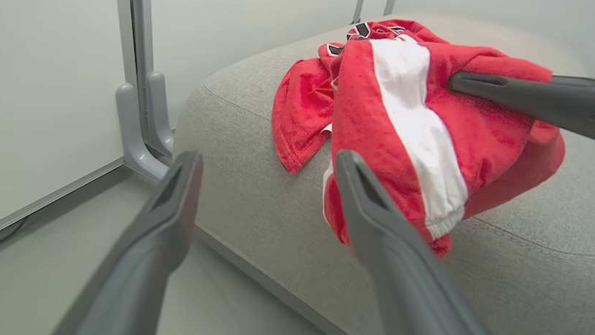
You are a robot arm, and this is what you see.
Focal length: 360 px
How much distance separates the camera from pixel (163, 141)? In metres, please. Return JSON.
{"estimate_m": 0.802}
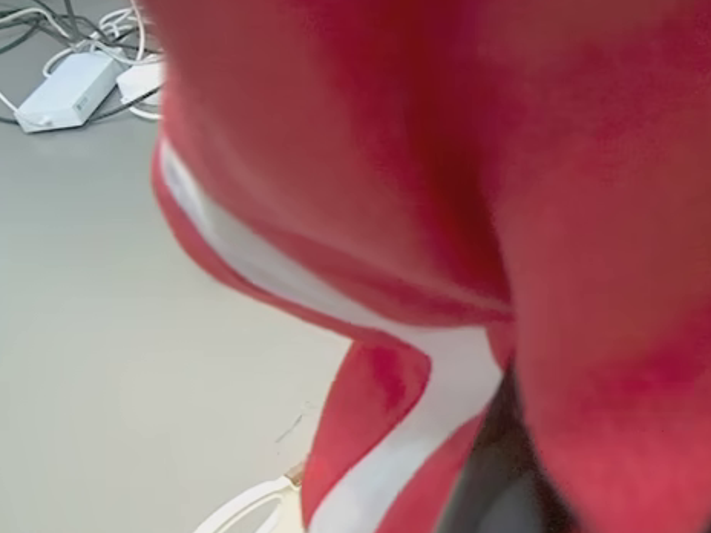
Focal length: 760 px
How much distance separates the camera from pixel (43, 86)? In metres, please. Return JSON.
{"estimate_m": 1.306}
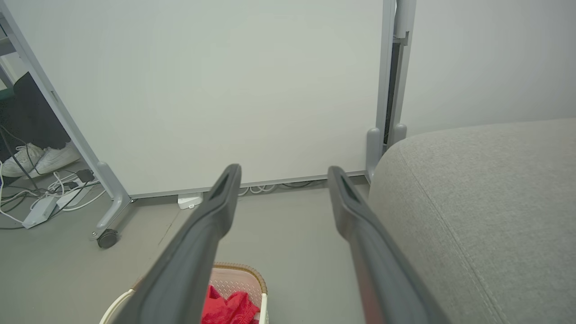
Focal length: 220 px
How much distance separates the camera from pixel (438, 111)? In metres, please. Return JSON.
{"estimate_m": 0.658}
